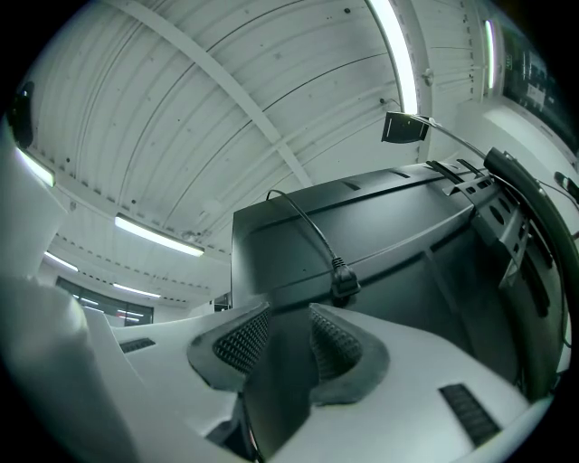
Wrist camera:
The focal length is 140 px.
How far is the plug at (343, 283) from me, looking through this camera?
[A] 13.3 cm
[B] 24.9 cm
A
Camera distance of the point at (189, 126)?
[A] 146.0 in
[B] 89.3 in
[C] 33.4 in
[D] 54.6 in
C
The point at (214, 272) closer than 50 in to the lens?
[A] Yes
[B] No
B
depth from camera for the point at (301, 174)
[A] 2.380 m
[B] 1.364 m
B
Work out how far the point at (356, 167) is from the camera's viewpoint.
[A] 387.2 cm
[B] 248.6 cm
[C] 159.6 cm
C
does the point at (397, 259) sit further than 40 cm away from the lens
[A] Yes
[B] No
B
